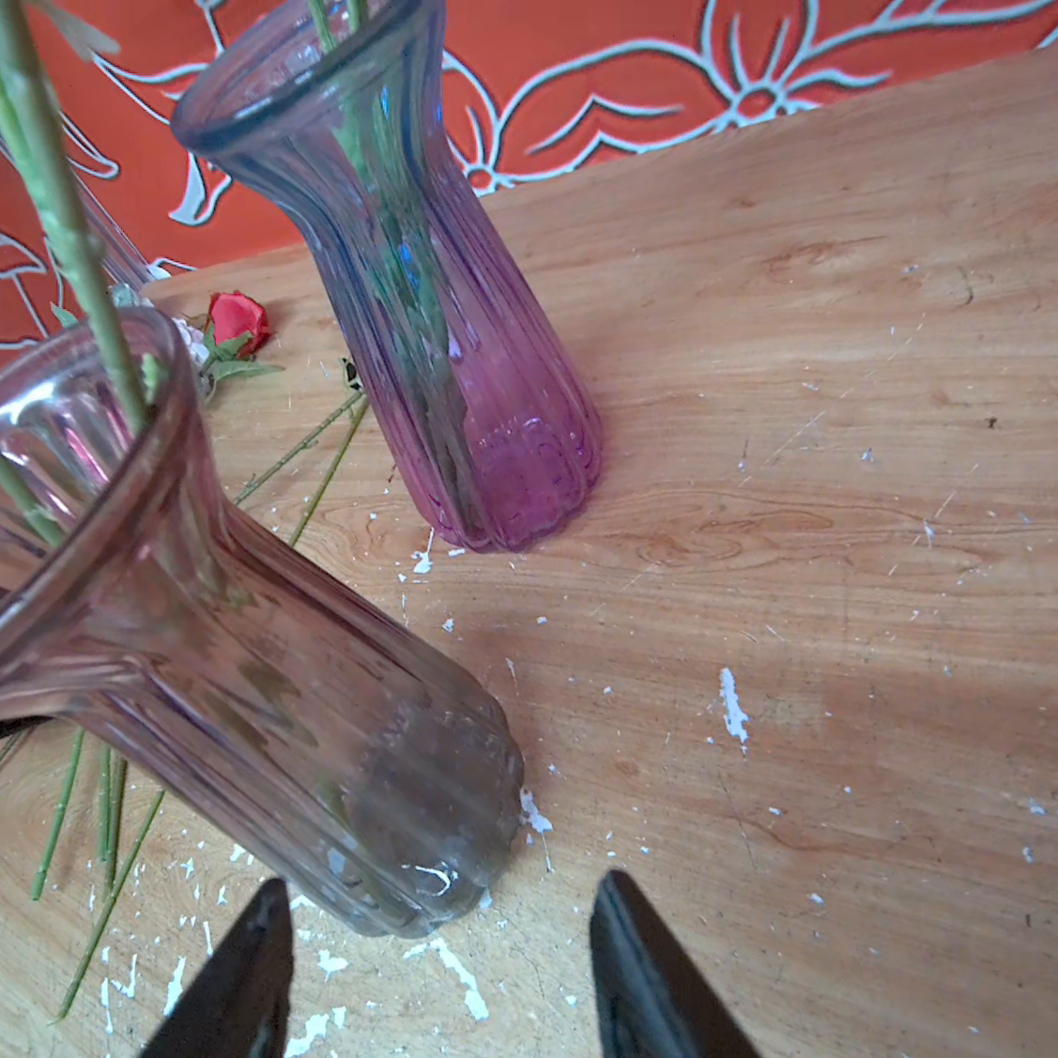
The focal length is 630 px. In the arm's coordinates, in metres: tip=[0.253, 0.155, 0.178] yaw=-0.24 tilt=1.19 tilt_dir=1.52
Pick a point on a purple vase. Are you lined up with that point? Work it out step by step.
Purple vase: at (314, 107)
Where the gripper would land if lowered straight down: (658, 1017)
Error right in the picture ≈ -0.019 m
Error up in the picture ≈ 0.184 m
Picture right, in the arm's axes = (cos(yaw), sin(yaw)) = (cos(-0.24), sin(-0.24)) = (0.971, -0.238)
Picture up, in the arm's axes = (-sin(yaw), cos(yaw)) = (0.238, 0.971)
Move = error right * picture right + error up * picture up = -0.019 * (0.971, -0.238) + 0.184 * (0.238, 0.971) = (0.025, 0.183) m
Target = tip + move = (0.253, 0.155) + (0.025, 0.183) = (0.278, 0.338) m
Length of the move = sqrt(0.025^2 + 0.183^2) = 0.185 m
Lined up (within 0.02 m)? 0.185 >= 0.02, so no
